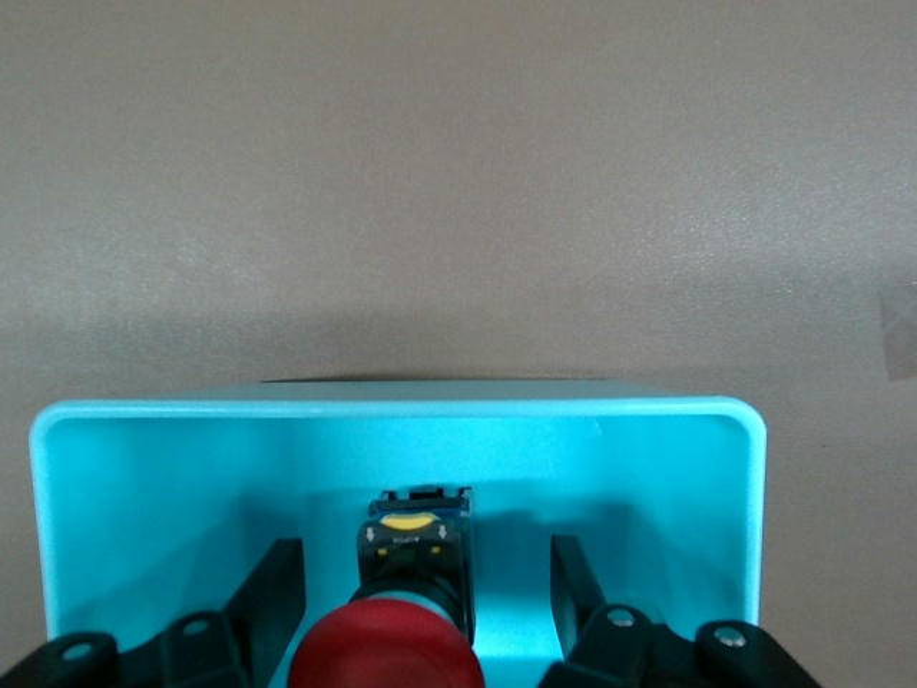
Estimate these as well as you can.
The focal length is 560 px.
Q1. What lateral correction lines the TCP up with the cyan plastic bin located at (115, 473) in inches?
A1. 2.7 inches left.

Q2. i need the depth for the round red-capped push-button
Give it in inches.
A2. Approximately 3.9 inches.

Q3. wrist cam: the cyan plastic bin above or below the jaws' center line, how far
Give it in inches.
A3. 1.5 inches up.

